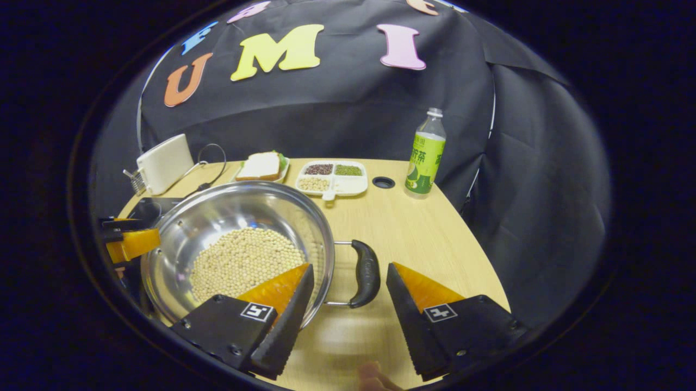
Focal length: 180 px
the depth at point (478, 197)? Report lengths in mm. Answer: The depth is 664 mm.
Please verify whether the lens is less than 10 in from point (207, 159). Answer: Nope.
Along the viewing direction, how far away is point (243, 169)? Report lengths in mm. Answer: Close to 387 mm.
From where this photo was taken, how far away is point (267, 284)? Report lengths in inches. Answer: Close to 3.9 in.
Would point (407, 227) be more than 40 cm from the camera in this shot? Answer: Nope.
